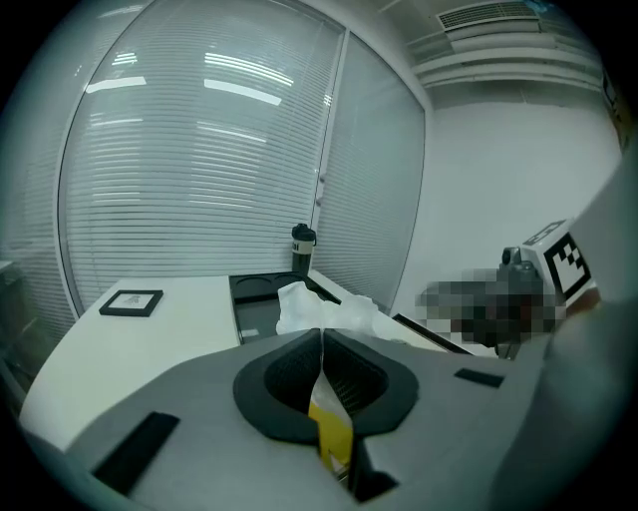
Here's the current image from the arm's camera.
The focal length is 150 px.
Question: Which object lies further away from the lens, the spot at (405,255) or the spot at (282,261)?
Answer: The spot at (405,255)

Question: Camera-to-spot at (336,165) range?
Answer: 0.642m

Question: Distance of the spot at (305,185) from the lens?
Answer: 0.587m

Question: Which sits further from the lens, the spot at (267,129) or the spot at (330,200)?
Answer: The spot at (330,200)

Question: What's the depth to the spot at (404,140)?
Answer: 0.878m

